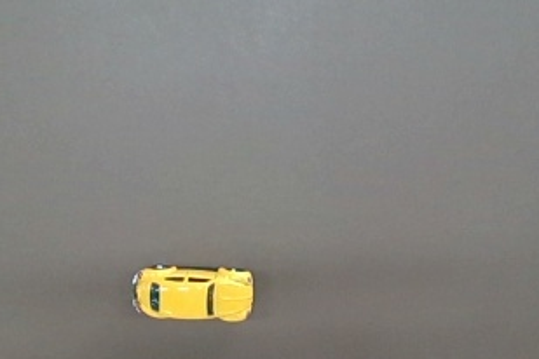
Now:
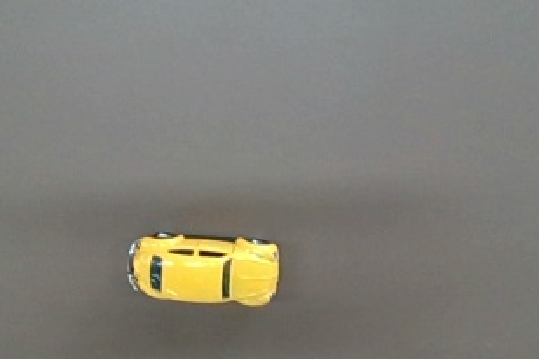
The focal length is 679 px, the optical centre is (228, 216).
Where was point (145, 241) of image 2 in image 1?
[146, 272]
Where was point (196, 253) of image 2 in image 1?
[186, 280]
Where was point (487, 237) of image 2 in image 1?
[420, 262]
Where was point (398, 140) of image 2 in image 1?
[343, 187]
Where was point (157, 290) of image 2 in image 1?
[156, 310]
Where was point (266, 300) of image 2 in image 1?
[243, 317]
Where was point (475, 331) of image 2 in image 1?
[415, 340]
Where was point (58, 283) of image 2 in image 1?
[75, 309]
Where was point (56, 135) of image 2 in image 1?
[73, 190]
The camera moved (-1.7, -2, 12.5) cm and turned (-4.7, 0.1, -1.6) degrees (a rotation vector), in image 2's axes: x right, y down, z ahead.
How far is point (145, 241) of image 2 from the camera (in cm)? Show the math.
In image 1: (146, 272)
Lens distortion: small
With the camera's turn undone = (146, 272) rotated by (4.7, -0.1, 1.6) degrees = (144, 214)
Disparity in y = 214 - 241 = -27 px
Pixels from centre = 214 - 216 = -2 px
Depth = (focal length · move down - pixels from centre · move ahead) / disparity = (679 · (-2) - (-2) · 12.5) / (-27) = (-1358 - (-25)) / (-27) = -1333 / (-27) = 49.4 cm
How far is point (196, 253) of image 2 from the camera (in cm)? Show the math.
In image 1: (186, 280)
Lens distortion: small
With the camera's turn undone = (186, 280) rotated by (4.7, -0.1, 1.6) degrees = (184, 223)
Disparity in y = 223 - 253 = -30 px
Pixels from centre = 223 - 216 = 7 px
Depth = (focal length · move down - pixels from centre · move ahead) / disparity = (679 · (-2) - 7 · 12.5) / (-30) = (-1358 - 87.5) / (-30) = -1445.5 / (-30) = 48.2 cm
